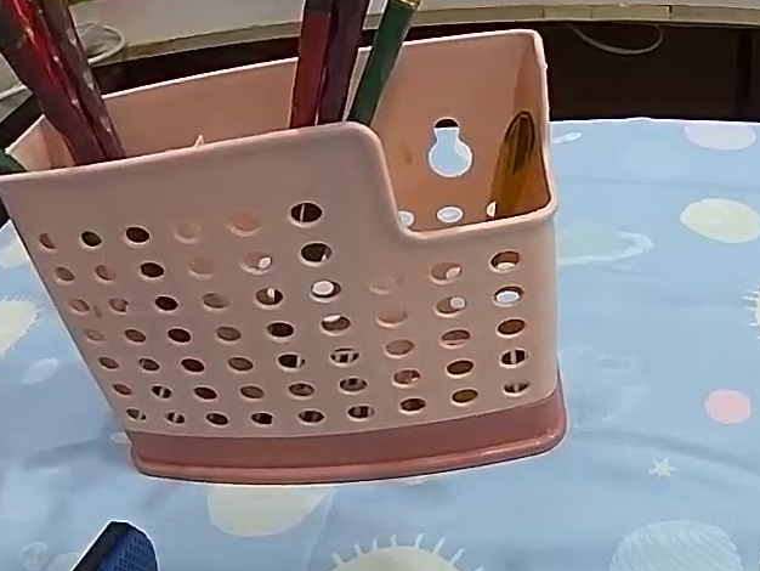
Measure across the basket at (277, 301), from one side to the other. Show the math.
Actual size ≈ 15.8 cm
Edges: (259, 65), (320, 480)
Size in pixels = √((320 - 259)² + (480 - 65)²) = 419 px
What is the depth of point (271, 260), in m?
0.23
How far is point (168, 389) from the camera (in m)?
0.27
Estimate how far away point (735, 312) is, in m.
0.34
